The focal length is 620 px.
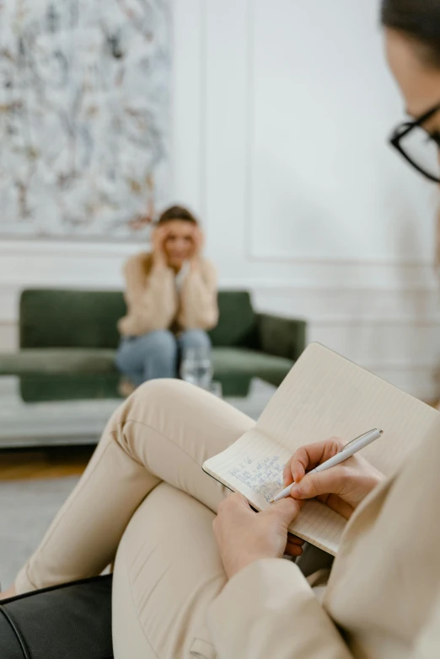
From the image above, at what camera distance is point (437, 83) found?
0.51 meters

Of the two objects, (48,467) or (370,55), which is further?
(370,55)

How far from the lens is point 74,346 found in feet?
10.2

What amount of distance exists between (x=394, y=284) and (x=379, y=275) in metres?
0.11

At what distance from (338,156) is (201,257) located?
131 cm

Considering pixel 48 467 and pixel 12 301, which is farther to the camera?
pixel 12 301

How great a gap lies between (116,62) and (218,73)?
58cm

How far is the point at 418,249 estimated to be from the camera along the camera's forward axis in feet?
13.0

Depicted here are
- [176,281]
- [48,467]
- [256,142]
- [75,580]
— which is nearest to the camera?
[75,580]

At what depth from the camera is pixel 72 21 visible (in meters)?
3.26

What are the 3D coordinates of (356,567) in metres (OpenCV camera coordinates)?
(0.09, 0.16, 0.43)

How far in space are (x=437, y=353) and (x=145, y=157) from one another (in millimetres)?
2189

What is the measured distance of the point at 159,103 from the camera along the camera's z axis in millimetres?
3436

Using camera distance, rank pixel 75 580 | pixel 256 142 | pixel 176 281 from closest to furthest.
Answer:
pixel 75 580 → pixel 176 281 → pixel 256 142

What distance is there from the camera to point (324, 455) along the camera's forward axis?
75 cm

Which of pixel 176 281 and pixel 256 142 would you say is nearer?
pixel 176 281

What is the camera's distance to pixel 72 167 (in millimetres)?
3322

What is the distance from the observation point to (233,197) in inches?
143

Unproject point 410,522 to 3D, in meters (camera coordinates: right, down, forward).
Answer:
(0.12, 0.12, 0.39)

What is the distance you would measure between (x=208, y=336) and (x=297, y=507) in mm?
2629

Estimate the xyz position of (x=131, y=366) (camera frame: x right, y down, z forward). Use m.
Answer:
(-0.38, 0.16, 2.65)

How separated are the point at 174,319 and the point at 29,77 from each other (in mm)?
1485

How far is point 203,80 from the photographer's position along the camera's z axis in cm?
351
